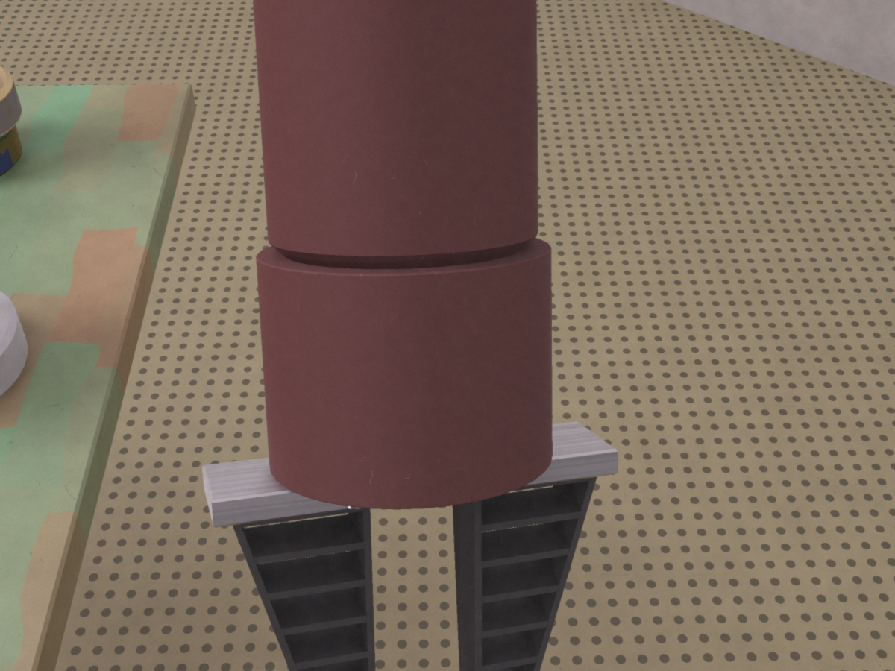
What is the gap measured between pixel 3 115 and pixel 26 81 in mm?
1865

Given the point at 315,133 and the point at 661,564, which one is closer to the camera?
the point at 315,133

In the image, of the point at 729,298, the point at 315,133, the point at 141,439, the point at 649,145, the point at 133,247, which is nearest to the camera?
the point at 315,133

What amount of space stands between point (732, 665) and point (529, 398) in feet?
4.640

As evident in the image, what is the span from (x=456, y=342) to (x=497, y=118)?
0.043m

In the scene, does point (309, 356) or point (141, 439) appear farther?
point (141, 439)

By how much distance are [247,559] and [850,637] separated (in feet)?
4.901

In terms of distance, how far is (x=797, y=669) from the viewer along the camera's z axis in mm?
1519

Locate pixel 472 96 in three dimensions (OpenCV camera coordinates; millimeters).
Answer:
(5, -44, 208)

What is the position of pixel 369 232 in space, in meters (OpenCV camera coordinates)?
(-0.014, -0.019, 0.210)

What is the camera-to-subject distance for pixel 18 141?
0.923m

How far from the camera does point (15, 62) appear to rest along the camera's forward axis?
2.655m

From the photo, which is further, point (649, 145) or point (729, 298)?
point (649, 145)

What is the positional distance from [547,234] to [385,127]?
6.566 feet

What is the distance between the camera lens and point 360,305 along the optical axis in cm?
21.1

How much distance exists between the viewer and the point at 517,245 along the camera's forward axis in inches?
8.77

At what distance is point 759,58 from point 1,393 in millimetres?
2292

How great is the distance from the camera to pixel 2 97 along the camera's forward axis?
0.876 metres

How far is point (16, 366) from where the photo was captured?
74.2 cm

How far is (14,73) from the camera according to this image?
8.593ft

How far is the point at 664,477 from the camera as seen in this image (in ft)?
5.762

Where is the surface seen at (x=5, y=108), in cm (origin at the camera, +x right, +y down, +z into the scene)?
(-34.4, -17.7, 88.2)

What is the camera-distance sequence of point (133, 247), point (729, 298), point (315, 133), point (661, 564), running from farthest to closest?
point (729, 298)
point (661, 564)
point (133, 247)
point (315, 133)
